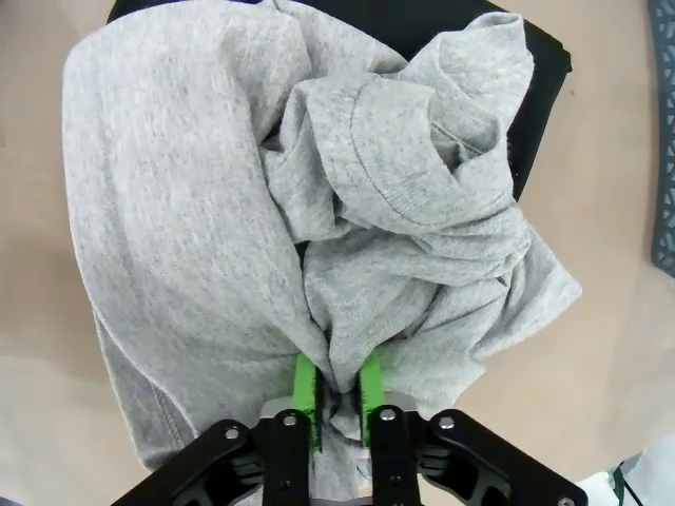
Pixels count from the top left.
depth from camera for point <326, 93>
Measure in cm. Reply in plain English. In camera coordinates, point <326, 93> has a depth of 10.5 centimeters.
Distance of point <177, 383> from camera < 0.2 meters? Yes
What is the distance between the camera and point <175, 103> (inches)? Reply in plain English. The distance from the camera to point <175, 103> is 4.4 inches.
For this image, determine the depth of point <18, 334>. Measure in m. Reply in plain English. From the lens, point <18, 334> is about 0.210 meters away.
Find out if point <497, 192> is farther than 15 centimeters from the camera No
